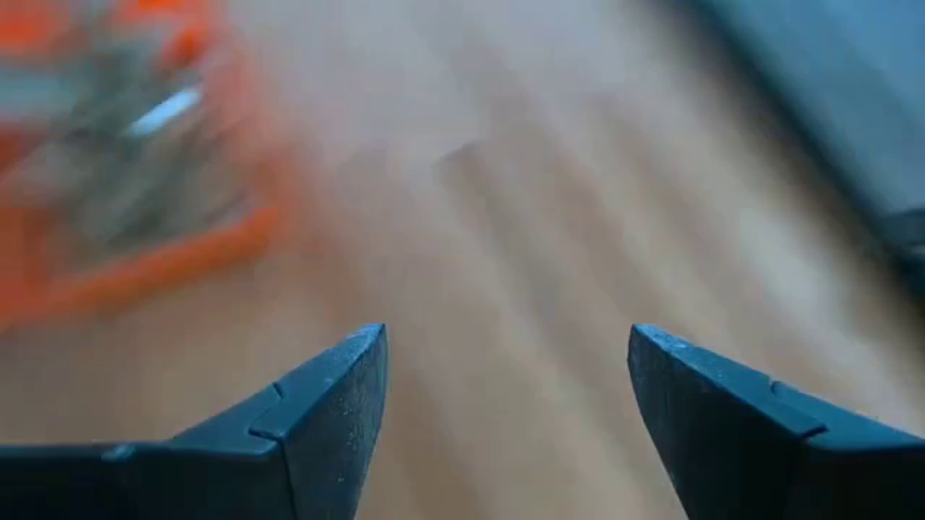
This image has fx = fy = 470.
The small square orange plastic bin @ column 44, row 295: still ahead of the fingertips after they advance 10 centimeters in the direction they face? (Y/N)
N
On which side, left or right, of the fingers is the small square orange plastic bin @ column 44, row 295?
left
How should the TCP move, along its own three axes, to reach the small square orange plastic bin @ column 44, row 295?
18.6 centimeters left / 2.5 centimeters down / 7.9 centimeters forward
